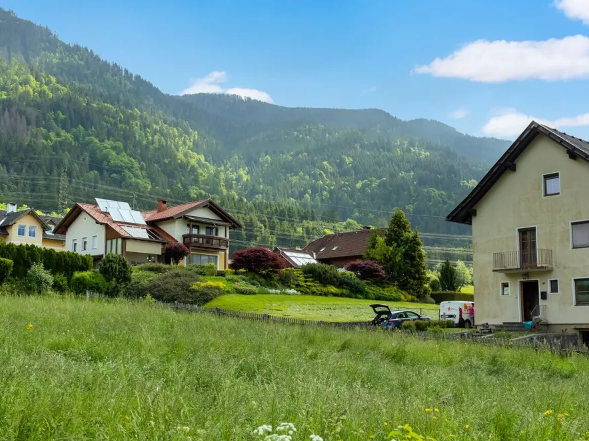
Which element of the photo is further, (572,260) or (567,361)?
(572,260)

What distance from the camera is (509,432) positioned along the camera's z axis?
19.8ft

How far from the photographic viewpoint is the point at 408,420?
19.6 ft

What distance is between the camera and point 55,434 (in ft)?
16.9

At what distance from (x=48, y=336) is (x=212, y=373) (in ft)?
12.6

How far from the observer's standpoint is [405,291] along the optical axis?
187 ft

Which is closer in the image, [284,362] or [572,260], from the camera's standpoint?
[284,362]

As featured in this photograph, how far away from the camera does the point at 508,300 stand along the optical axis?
31.8 meters

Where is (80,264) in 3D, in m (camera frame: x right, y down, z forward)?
(-12.27, 2.58, 35.21)

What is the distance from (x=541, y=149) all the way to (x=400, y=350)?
2111 centimetres

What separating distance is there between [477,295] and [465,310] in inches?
137

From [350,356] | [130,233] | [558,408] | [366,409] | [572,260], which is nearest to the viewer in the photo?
[366,409]

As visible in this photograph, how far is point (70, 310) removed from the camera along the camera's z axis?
48.6 ft

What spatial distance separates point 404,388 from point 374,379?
0.73 m

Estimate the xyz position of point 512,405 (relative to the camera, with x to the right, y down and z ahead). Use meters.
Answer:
(2.69, 2.29, 7.38)

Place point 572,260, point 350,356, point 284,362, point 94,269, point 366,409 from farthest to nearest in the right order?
point 94,269 → point 572,260 → point 350,356 → point 284,362 → point 366,409

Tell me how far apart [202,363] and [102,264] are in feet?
92.7

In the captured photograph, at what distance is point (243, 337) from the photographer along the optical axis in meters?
13.0

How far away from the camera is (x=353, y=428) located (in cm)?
541

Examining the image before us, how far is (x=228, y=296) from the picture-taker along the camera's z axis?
4087 centimetres

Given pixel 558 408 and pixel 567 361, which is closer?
pixel 558 408

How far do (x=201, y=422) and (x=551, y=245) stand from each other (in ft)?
92.8

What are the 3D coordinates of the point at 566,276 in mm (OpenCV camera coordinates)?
(13339, 2774, 29598)
